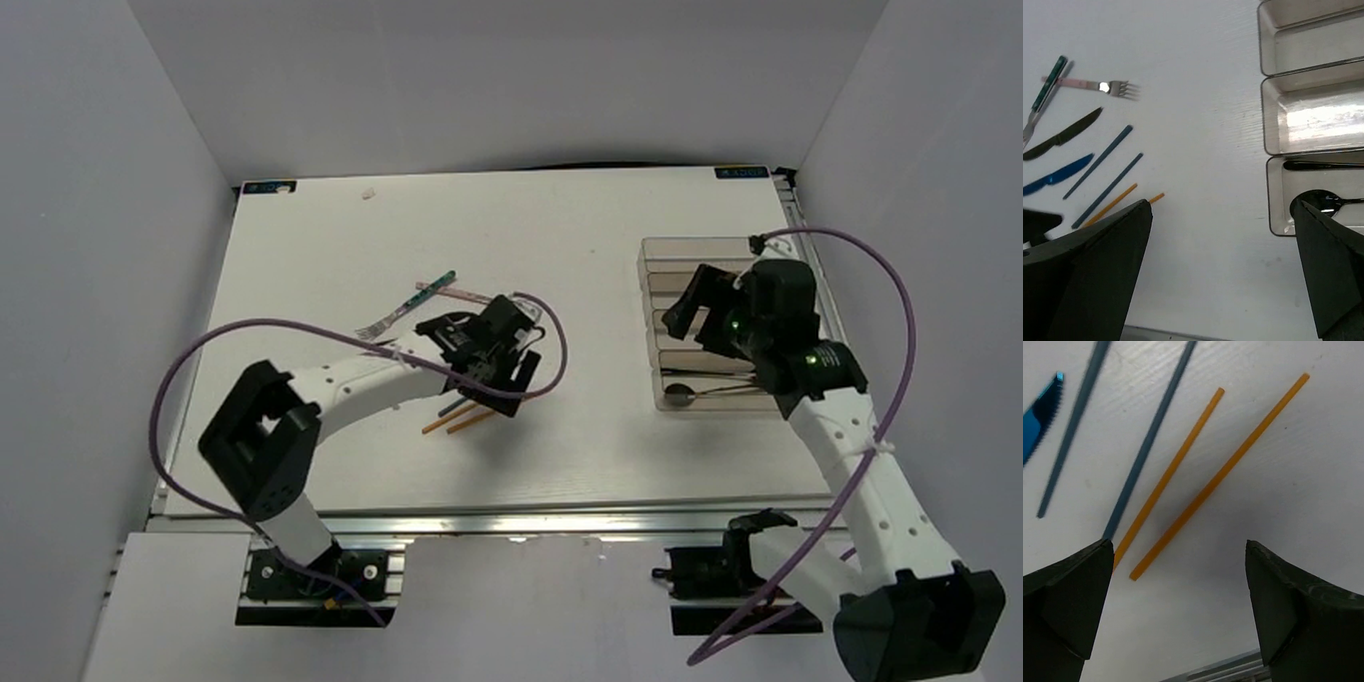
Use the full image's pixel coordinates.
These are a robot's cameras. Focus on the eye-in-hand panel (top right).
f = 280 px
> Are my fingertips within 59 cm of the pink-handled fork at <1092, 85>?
yes
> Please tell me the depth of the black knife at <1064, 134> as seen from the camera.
approximately 46.7 cm
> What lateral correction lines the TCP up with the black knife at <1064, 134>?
28.3 cm to the left
